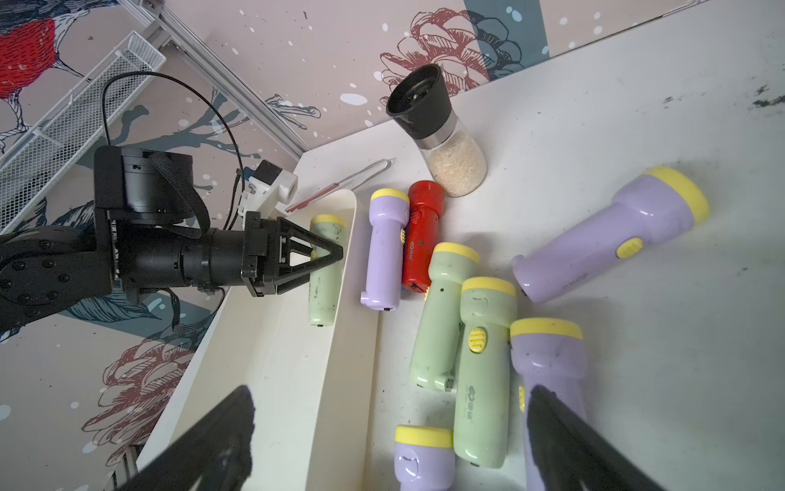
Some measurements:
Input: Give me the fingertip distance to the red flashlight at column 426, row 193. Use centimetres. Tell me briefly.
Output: Around 25 centimetres to the red flashlight at column 426, row 193.
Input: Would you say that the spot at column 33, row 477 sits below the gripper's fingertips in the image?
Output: Yes.
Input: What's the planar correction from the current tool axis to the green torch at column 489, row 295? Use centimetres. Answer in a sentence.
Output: Go 8 centimetres right and 4 centimetres down.
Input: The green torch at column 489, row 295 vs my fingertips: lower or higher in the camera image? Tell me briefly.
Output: The green torch at column 489, row 295 is higher in the camera image.
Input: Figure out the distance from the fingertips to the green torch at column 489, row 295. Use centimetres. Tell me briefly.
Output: About 15 centimetres.
